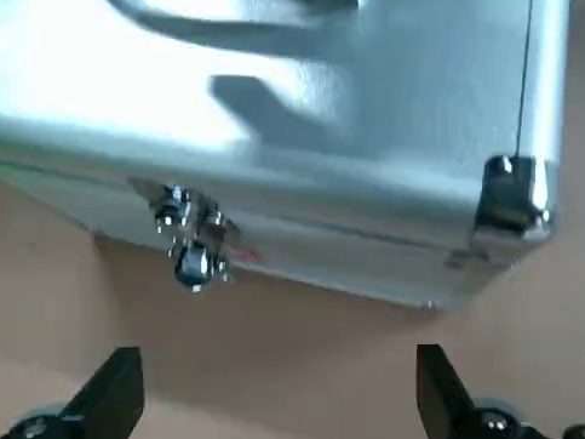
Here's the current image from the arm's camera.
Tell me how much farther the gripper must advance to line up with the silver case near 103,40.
Close to 27 mm.
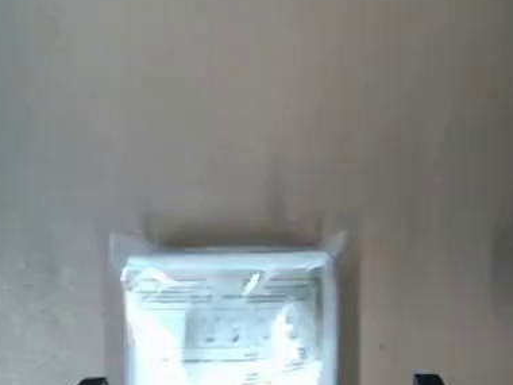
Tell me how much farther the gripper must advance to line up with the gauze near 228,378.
Close to 35 mm.
